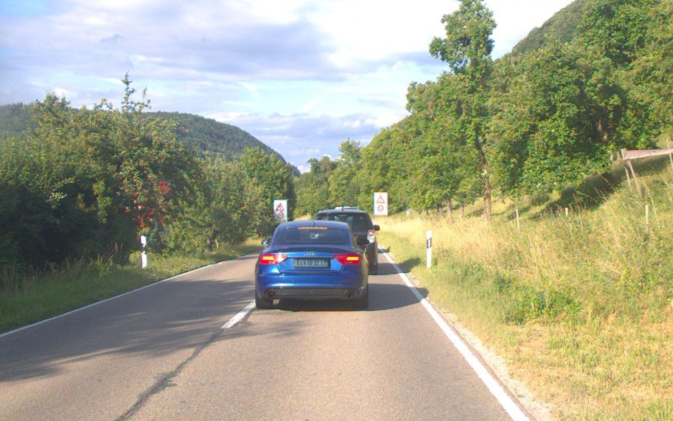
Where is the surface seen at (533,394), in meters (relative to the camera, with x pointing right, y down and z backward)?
(1.72, 1.52, -7.10)

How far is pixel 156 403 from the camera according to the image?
6.68m

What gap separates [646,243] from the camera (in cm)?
1135

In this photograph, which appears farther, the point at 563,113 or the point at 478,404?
the point at 563,113

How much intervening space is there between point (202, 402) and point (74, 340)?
4.14 m

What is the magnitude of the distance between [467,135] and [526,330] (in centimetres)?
2566

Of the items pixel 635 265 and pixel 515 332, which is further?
pixel 635 265

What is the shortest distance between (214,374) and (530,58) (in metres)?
24.2

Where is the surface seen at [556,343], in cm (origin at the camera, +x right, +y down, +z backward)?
(249, 143, -919)

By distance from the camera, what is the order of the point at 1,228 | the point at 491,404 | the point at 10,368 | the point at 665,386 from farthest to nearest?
the point at 1,228 > the point at 10,368 > the point at 665,386 > the point at 491,404

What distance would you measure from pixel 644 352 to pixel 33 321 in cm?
883

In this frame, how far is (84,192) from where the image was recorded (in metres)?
25.9

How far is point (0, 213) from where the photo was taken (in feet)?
70.6

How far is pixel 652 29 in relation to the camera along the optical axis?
17.8 m

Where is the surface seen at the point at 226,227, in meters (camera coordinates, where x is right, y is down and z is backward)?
(-7.32, 1.05, -55.49)

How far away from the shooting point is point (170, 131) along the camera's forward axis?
3297 centimetres

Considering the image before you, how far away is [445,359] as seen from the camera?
8635 millimetres

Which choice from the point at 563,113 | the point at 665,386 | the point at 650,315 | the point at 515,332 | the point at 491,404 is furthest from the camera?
the point at 563,113

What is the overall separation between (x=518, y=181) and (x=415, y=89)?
71.7 ft

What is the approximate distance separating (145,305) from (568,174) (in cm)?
1934

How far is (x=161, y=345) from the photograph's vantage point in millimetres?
9778

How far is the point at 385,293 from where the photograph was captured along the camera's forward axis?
16075 millimetres

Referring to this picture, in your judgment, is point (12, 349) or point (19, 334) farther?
point (19, 334)
